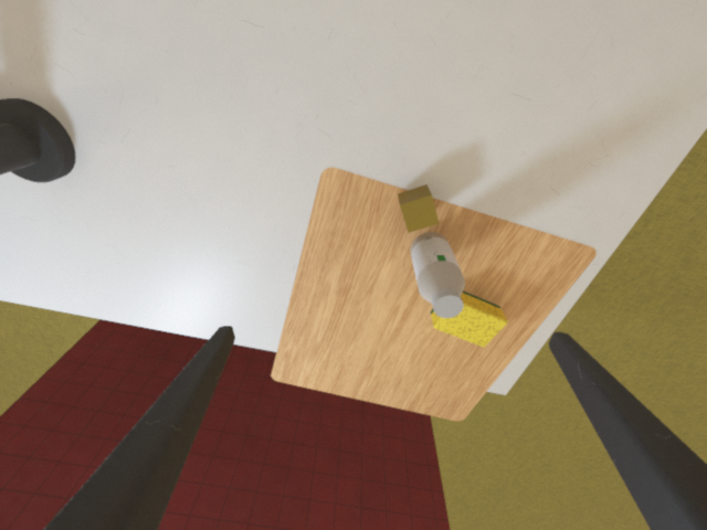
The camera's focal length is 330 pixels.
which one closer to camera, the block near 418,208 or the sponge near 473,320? That's the block.
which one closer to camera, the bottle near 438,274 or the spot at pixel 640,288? That's the bottle near 438,274.
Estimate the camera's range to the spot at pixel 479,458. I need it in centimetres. Depth: 220.4 cm.
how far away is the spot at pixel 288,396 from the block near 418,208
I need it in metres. Roughly 0.698 m.
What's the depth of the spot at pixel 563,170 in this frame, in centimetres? 38.2 cm from the camera.
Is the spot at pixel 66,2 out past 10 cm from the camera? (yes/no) Yes
